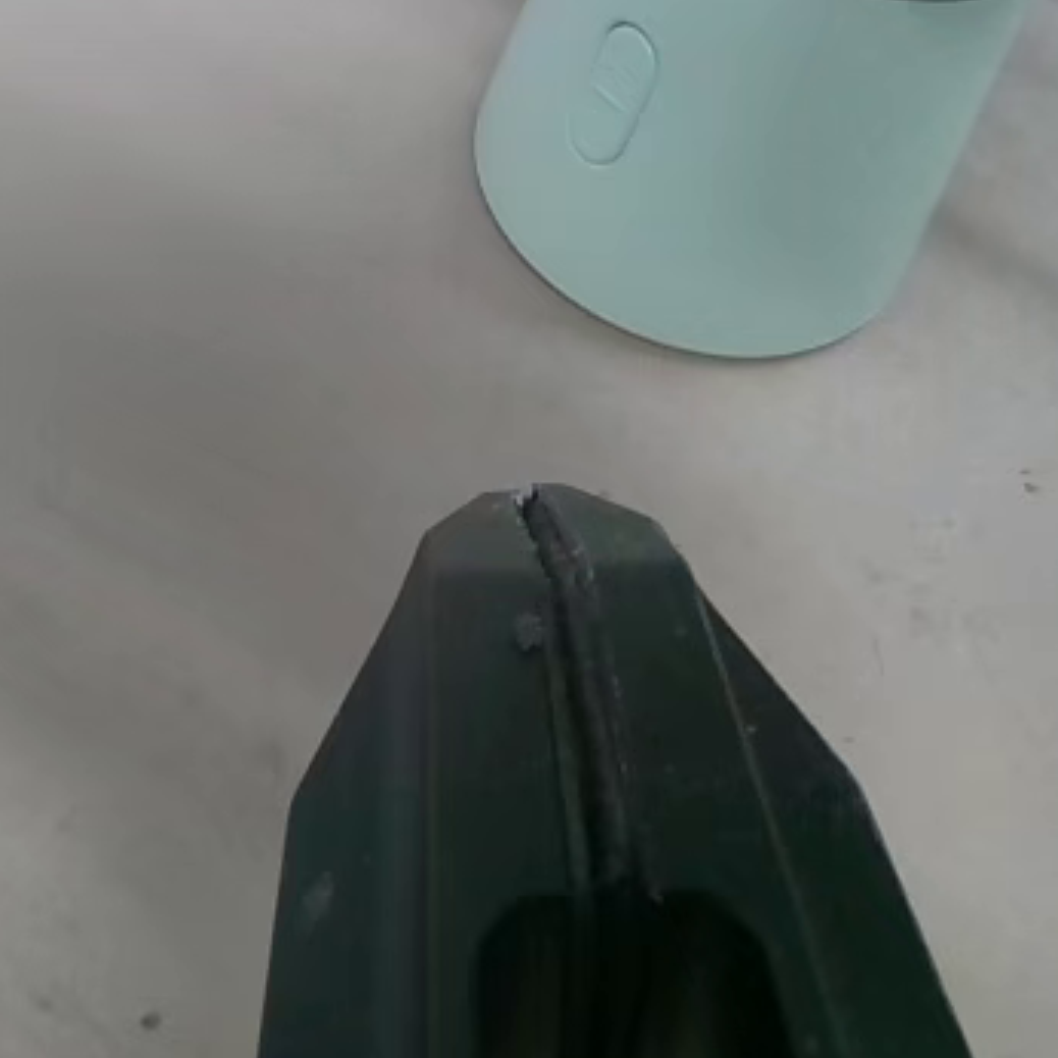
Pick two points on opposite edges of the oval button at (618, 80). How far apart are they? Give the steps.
True span ≈ 2.0 cm
Edge pixels: (587, 161), (638, 30)
Span in pixels = √((638 − 587)² + (161 − 30)²) = 141 px
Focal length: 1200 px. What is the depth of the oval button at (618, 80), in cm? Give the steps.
Depth = focal length × true span ÷ span in pixels = 1200 × 2.0 ÷ 141 = 17.0 cm
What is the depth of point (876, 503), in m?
0.18
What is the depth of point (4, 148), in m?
0.18
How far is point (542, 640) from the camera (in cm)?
7.1
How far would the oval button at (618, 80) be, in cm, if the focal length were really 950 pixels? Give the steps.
Depth = focal length × true span ÷ span in pixels = 950 × 2.0 ÷ 141 = 13.5 cm
